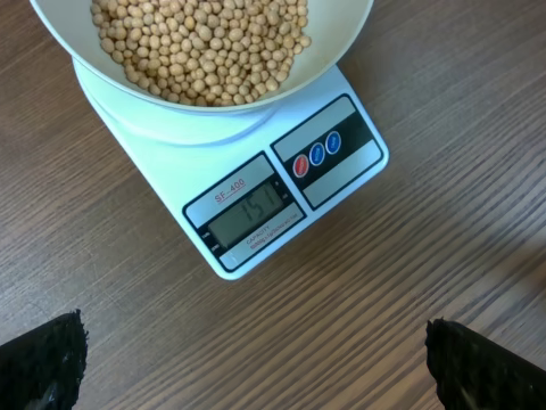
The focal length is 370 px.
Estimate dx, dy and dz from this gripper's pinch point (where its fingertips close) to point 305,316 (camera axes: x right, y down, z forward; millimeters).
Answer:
(27, 48, 179)

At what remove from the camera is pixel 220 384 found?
0.263 m

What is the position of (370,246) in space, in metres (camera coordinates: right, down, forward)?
(0.074, 0.032, 0.284)

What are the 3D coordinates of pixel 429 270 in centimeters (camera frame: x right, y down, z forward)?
(12.3, 5.1, 29.1)

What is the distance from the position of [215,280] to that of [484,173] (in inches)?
9.05

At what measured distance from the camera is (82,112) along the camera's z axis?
0.252 meters

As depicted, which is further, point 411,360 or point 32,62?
point 411,360

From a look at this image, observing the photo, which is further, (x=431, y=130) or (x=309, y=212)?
(x=431, y=130)

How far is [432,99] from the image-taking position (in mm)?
295

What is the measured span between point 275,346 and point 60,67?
0.249 m

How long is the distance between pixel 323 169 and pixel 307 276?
0.262 ft

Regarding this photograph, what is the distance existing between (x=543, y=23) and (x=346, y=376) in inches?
13.13

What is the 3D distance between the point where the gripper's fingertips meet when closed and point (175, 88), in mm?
162

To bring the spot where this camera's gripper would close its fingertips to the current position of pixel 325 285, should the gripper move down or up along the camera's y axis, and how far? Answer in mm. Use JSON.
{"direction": "down", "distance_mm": 26}

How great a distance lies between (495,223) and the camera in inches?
11.87

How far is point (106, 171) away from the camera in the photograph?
0.831 ft

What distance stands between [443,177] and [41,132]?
29.8 cm

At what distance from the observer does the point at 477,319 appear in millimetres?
297

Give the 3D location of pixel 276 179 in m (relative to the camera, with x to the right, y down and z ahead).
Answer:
(0.003, -0.018, 0.254)

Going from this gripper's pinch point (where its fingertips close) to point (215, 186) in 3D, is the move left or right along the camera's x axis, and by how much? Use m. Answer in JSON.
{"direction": "left", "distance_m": 0.035}

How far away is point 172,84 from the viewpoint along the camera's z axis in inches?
8.30

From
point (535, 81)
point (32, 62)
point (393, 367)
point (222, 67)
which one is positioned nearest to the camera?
point (222, 67)

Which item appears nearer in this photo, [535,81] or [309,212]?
[309,212]

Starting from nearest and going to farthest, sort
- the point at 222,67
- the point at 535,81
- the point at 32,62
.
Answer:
1. the point at 222,67
2. the point at 32,62
3. the point at 535,81

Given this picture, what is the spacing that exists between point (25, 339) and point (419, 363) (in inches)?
11.28

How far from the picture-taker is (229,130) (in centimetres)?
23.0

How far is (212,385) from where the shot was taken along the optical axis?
26.2cm
